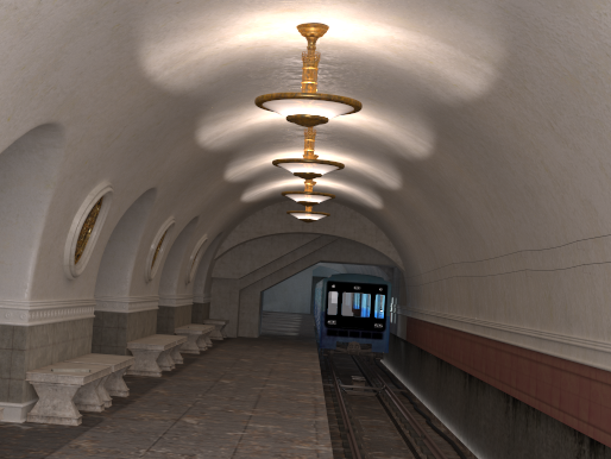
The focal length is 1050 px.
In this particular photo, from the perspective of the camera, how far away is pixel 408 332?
29283 mm

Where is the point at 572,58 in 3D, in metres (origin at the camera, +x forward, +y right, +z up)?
(7.87, 1.92, 1.24)

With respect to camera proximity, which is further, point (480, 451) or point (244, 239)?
point (244, 239)

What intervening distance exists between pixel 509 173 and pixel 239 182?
992 centimetres

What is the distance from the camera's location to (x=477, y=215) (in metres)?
15.3

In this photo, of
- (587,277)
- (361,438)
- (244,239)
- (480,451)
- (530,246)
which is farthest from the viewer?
(244,239)

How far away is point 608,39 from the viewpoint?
280 inches

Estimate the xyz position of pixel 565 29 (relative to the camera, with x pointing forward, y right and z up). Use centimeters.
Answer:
(750, 178, 139)

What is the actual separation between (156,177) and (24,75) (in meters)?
7.04

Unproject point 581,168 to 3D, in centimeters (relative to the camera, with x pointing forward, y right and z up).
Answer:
(950, 240, 54)

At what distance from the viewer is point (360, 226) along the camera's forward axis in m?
29.1

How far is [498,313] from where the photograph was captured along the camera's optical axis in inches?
616

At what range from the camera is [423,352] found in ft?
85.8

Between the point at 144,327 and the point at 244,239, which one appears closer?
the point at 144,327

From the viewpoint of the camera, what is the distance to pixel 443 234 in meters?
19.3

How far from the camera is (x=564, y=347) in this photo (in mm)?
11684

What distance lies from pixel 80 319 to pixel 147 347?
3.72 metres

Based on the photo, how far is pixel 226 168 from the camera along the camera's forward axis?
18.5m

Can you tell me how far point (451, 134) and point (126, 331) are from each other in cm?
643

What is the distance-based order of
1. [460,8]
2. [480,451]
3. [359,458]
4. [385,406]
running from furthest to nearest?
[385,406]
[480,451]
[359,458]
[460,8]

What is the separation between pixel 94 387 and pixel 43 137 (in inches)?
135

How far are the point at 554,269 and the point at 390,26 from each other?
3.76m

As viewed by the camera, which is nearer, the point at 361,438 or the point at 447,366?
the point at 361,438
